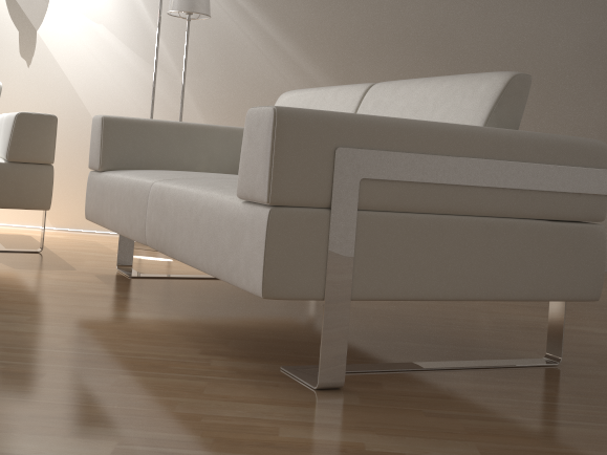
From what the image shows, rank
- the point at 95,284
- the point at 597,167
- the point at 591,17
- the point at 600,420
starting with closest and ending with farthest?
the point at 600,420 → the point at 597,167 → the point at 95,284 → the point at 591,17

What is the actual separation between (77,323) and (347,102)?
1.12 meters

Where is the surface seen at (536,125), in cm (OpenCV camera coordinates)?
(124, -55, 486)

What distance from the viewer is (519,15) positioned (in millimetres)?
4817

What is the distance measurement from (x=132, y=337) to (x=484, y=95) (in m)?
1.07

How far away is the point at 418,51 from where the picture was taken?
4832 mm

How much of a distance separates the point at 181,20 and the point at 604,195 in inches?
123

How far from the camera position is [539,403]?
6.48 feet

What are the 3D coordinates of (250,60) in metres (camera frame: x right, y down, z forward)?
(-0.29, -0.89, 4.84)

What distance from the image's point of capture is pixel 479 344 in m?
2.58

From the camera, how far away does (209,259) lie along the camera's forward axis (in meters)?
2.14

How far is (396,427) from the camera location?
5.63 feet

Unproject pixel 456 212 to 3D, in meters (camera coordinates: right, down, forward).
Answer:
(0.34, -0.04, 2.04)

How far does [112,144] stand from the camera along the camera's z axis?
3.29 metres

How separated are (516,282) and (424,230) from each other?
28 cm

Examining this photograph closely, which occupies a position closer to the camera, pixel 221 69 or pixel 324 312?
pixel 324 312

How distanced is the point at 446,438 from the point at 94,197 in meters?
1.95

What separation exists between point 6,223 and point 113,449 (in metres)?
3.68

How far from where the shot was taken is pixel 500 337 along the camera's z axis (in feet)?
8.92

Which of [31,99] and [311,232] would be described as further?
[31,99]

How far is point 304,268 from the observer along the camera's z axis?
1892mm

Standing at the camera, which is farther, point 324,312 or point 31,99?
point 31,99

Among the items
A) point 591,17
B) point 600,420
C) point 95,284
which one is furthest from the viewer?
point 591,17
